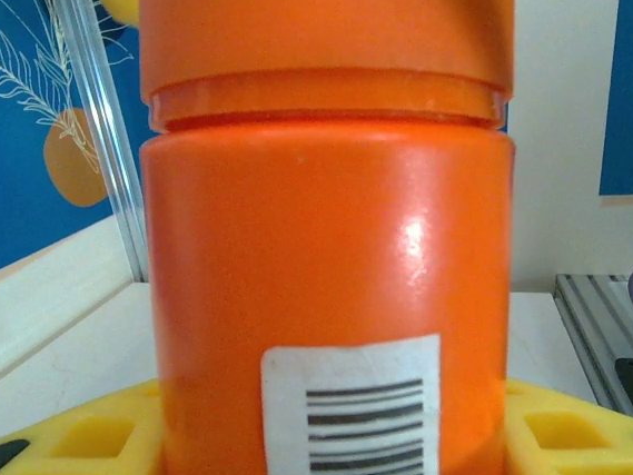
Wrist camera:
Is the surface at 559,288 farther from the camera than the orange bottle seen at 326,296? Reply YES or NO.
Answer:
YES
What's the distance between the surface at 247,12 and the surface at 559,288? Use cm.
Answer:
Looks like 69.3 cm.
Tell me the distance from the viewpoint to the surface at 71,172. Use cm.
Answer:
Estimated at 71.1 cm.
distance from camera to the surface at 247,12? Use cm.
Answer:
The camera is 4.8 cm from the surface at 247,12.
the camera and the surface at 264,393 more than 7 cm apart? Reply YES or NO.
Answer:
NO
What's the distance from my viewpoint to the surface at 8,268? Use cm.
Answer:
About 60.7 cm.
